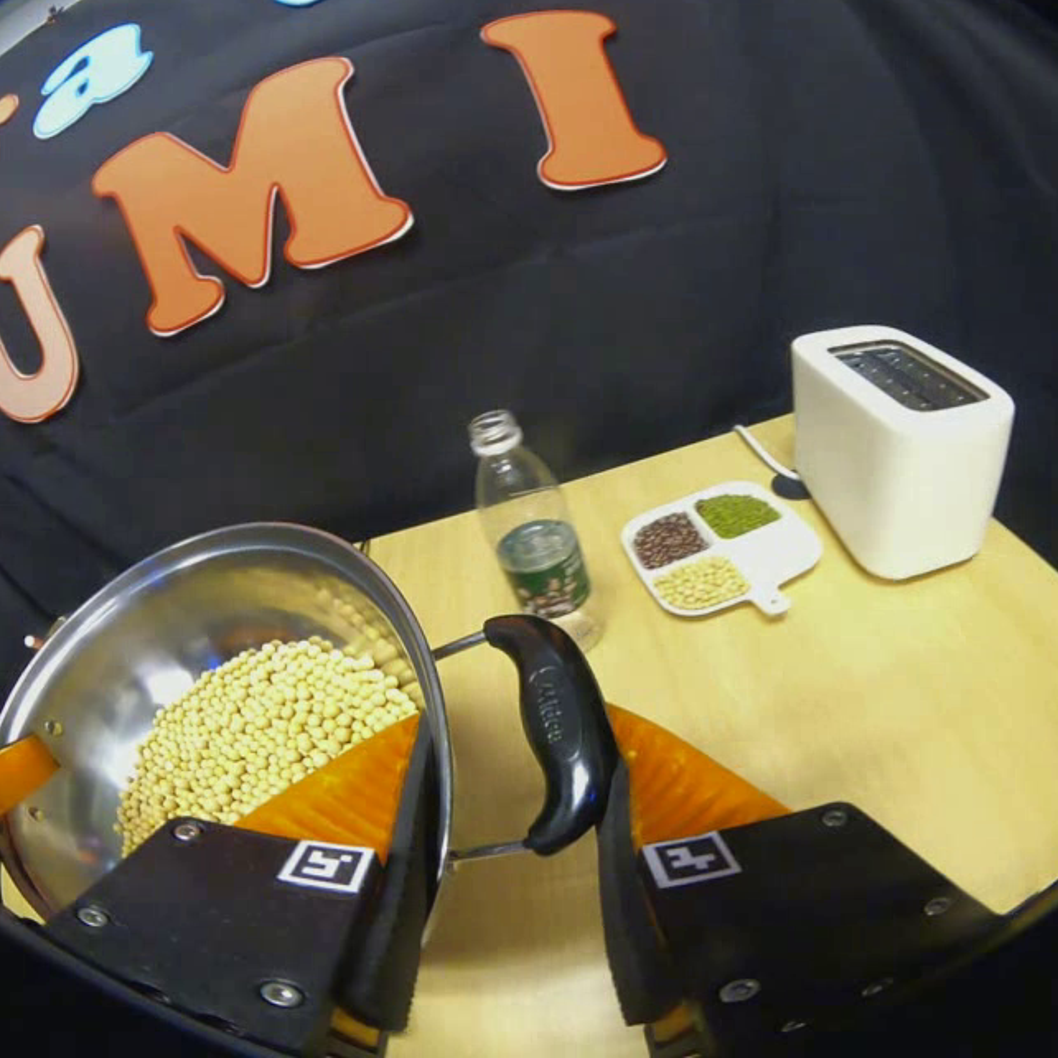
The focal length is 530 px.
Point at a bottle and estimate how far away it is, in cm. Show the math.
Location: (523, 511)
Opposite edges: (493, 546), (569, 519)
Size in pixels = √((569 − 493)² + (546 − 519)²) = 81 px
Actual size ≈ 5.2 cm
Depth = focal length × actual size ÷ size in pixels = 530 × 5.2 ÷ 81 = 34.0 cm
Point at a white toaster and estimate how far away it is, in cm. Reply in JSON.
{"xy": [903, 417], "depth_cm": 26.8}
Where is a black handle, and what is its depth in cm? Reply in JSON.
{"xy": [567, 725], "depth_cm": 10.9}
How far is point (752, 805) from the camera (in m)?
0.076
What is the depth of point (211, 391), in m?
0.576
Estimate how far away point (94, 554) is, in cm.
68.0
